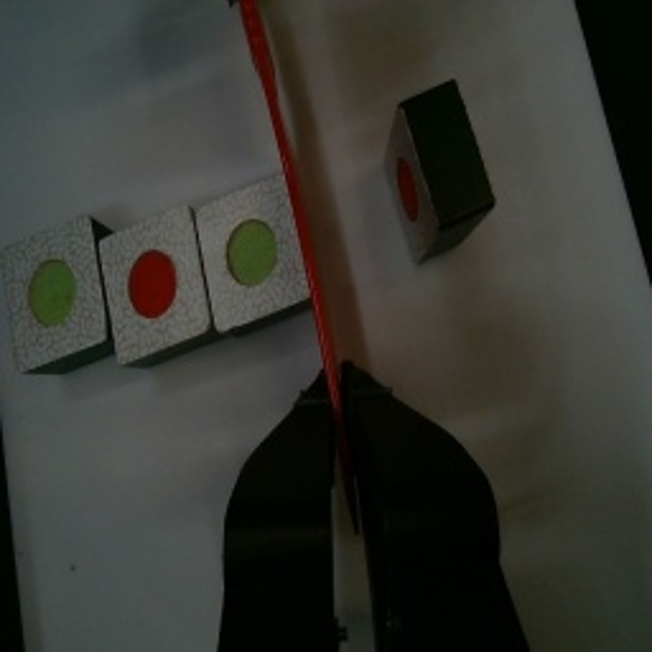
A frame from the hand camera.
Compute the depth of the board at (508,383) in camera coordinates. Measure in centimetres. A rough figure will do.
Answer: about 15 cm
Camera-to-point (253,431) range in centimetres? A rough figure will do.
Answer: about 15 cm
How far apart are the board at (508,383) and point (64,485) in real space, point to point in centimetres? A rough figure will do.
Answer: about 17 cm
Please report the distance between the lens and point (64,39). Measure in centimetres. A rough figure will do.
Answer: about 16 cm
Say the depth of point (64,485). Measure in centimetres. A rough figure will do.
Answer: about 15 cm
